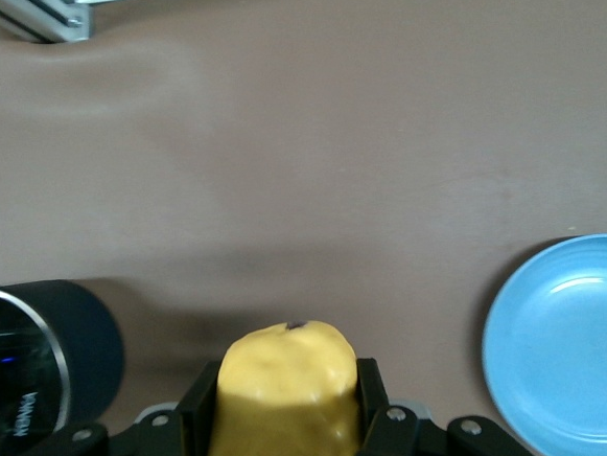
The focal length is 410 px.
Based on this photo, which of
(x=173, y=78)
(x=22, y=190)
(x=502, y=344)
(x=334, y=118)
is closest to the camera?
(x=502, y=344)

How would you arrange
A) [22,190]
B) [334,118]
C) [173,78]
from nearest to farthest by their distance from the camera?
[334,118] < [173,78] < [22,190]

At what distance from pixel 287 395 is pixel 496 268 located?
0.290 meters

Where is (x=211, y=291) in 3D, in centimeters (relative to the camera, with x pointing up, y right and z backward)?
(-6.3, -9.1, -40.2)

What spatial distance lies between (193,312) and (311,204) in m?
0.159

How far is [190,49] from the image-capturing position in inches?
16.16

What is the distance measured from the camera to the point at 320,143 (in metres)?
0.386

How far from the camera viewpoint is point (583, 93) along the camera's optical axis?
1.133 ft

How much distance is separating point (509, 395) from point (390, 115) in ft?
0.882

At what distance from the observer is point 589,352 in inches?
13.09

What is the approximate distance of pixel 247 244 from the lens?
0.397 m

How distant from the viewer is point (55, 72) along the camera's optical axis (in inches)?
17.11

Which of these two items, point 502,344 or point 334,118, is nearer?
point 502,344

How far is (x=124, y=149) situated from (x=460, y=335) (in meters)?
0.376

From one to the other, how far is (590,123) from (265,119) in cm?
29.4

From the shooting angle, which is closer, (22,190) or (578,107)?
(578,107)

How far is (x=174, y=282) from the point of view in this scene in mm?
409

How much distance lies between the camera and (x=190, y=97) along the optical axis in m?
0.409

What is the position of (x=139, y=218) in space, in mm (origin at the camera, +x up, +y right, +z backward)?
(10, -167, -417)

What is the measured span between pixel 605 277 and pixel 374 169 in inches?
8.59

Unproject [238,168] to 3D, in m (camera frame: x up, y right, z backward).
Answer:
(0.058, -0.063, -0.400)

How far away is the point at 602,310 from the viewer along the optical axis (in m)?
0.332
